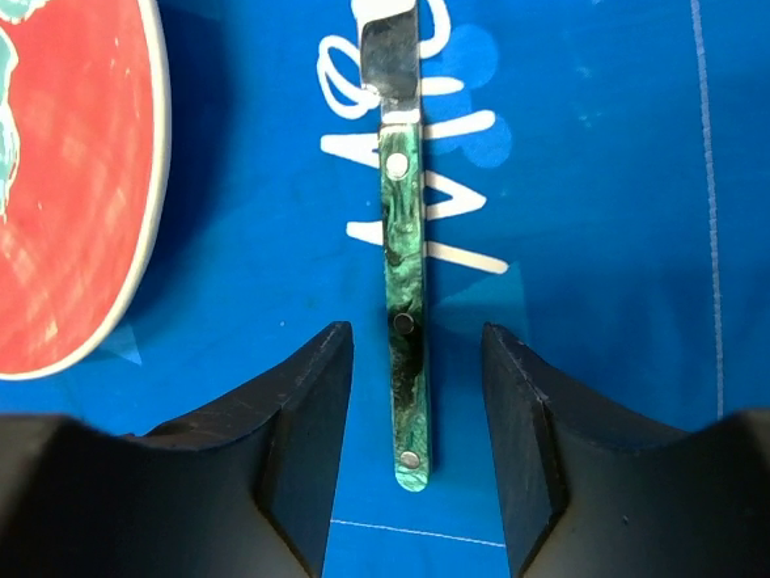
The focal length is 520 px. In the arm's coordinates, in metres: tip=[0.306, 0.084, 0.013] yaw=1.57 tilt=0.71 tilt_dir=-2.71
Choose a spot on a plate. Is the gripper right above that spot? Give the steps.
Plate: at (66, 160)
Where the gripper would land: (416, 332)
Error right in the picture ≈ -0.132 m
Error up in the picture ≈ 0.050 m
Picture right, in the arm's axes = (cos(yaw), sin(yaw)) = (cos(1.57), sin(1.57)) = (0.001, 1.000)
Picture up, in the arm's axes = (-sin(yaw), cos(yaw)) = (-1.000, 0.001)
Move = error right · picture right + error up · picture up = -0.132 · (0.001, 1.000) + 0.050 · (-1.000, 0.001) = (-0.050, -0.132) m
Target = tip + move = (0.306, 0.084) + (-0.050, -0.132) = (0.256, -0.048) m
Length of the move = √((-0.050)² + (-0.132)²) = 0.141 m
Lined up (within 0.02 m)? 0.141 ≥ 0.02, so no
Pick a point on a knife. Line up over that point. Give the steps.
Knife: at (403, 278)
Where the gripper would land: (416, 332)
Error right in the picture ≈ -0.004 m
Error up in the picture ≈ 0.016 m
Picture right, in the arm's axes = (cos(yaw), sin(yaw)) = (cos(1.57), sin(1.57)) = (0.001, 1.000)
Picture up, in the arm's axes = (-sin(yaw), cos(yaw)) = (-1.000, 0.001)
Move = error right · picture right + error up · picture up = -0.004 · (0.001, 1.000) + 0.016 · (-1.000, 0.001) = (-0.016, -0.004) m
Target = tip + move = (0.306, 0.084) + (-0.016, -0.004) = (0.290, 0.080) m
Length of the move = √((-0.016)² + (-0.004)²) = 0.016 m
Lined up before the move (within 0.02 m)? 0.016 < 0.02, so yes
